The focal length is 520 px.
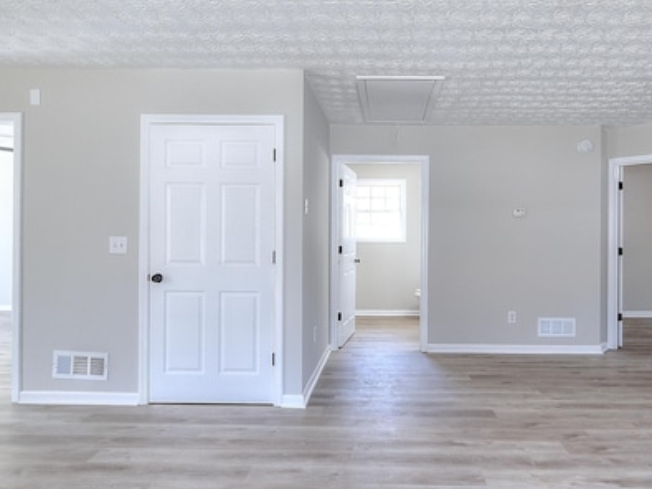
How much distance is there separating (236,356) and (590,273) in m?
3.60

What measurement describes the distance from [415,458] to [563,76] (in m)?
2.75

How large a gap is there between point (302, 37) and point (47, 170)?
2078 mm

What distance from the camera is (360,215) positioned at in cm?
778

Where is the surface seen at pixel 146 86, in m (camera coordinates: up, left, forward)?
(1.08, 1.22, 3.72)

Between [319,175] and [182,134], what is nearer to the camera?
[182,134]

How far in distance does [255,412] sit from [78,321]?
4.56 feet

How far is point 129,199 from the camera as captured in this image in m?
3.75

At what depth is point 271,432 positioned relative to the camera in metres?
3.16

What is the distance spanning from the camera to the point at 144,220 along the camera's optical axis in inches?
147

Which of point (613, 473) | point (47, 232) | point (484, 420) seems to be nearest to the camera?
point (613, 473)

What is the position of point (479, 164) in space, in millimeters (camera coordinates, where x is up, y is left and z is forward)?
(825, -1593, 5200)

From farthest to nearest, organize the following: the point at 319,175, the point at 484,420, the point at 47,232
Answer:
the point at 319,175 > the point at 47,232 > the point at 484,420

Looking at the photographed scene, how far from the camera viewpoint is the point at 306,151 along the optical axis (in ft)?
12.3

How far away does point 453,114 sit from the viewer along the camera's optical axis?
4747 millimetres

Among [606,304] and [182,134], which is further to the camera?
[606,304]

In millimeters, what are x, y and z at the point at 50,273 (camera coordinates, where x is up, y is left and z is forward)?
(-200, 1881, 3804)

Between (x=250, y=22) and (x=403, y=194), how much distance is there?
16.8 feet

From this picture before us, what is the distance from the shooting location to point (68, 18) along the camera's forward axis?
2.93 metres

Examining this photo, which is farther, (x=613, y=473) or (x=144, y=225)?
(x=144, y=225)

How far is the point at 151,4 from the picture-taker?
2691mm

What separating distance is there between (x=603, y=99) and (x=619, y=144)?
1218mm

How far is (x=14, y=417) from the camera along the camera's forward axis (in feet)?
11.7
